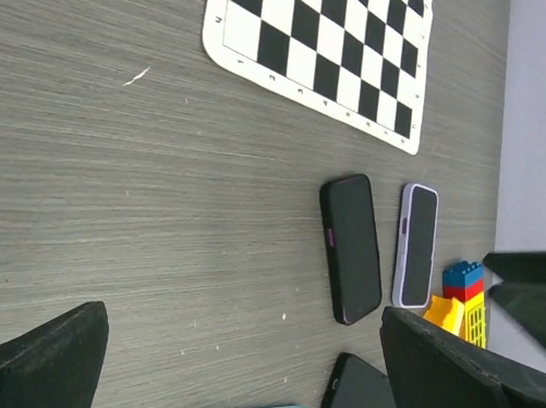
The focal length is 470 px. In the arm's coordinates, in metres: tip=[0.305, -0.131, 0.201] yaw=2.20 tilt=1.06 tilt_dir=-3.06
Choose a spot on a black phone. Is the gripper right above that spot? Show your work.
Black phone: at (358, 404)
Spot straight below the gripper: (35, 279)
Offset right in the picture ≈ 0.338 m
Offset up in the picture ≈ -0.154 m
Picture right, in the arm's axes = (cos(yaw), sin(yaw)) = (cos(2.20), sin(2.20)) = (-0.589, 0.808)
Picture up, in the arm's axes = (-sin(yaw), cos(yaw)) = (-0.808, -0.589)
Move = offset right * picture right + offset up * picture up = 0.338 * (-0.589, 0.808) + (-0.154) * (-0.808, -0.589) = (-0.075, 0.364) m
Goal = tip + move = (0.305, -0.131) + (-0.075, 0.364) = (0.230, 0.233) m
Distance to move = sqrt((-0.075)^2 + 0.364^2) = 0.372 m
Lined up (within 0.02 m)? 0.372 >= 0.02, so no
